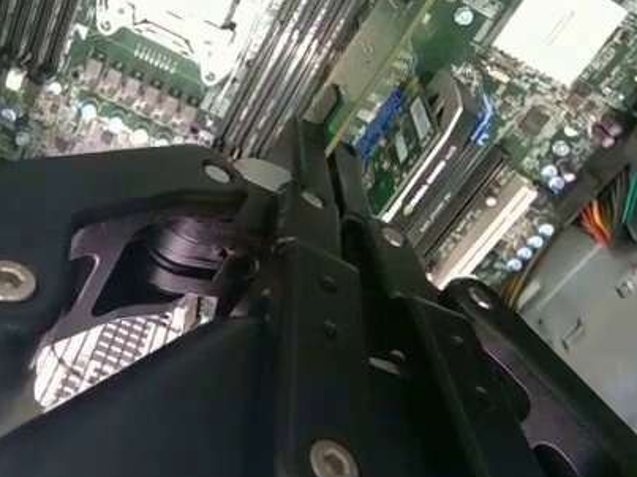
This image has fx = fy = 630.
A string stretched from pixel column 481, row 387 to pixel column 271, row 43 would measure 23.9 cm.
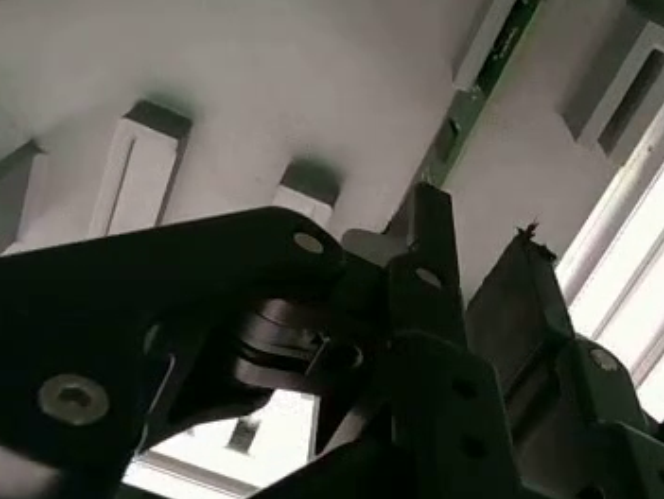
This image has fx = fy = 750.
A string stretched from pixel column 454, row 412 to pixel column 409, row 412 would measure 0.5 cm.
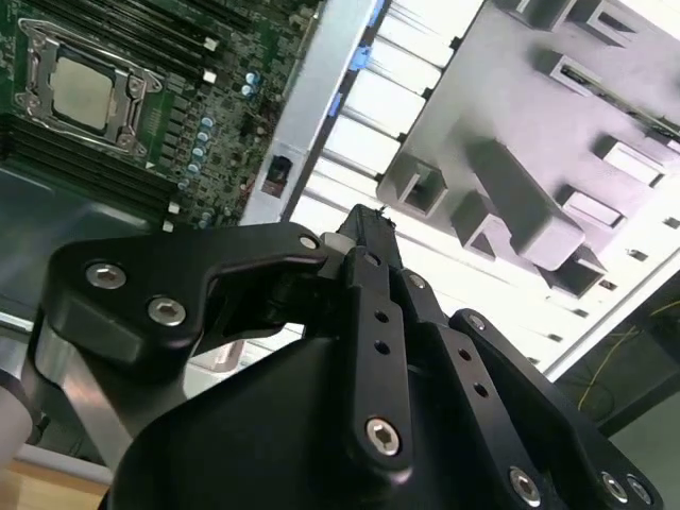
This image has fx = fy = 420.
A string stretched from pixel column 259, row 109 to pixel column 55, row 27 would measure 15.1 cm.
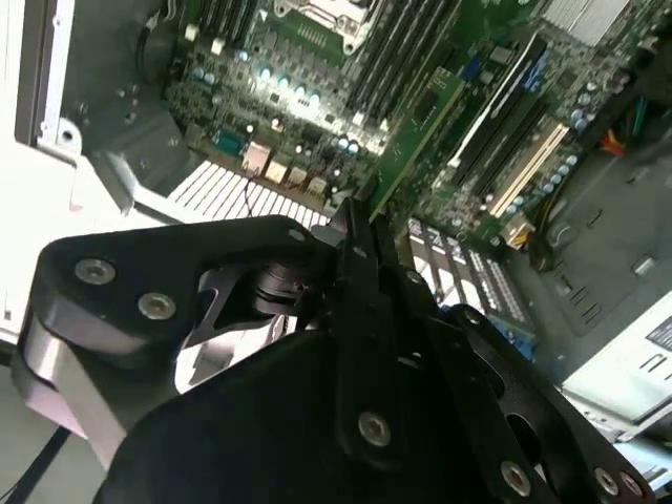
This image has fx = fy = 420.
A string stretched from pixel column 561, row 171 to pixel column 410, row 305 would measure 28.9 cm.
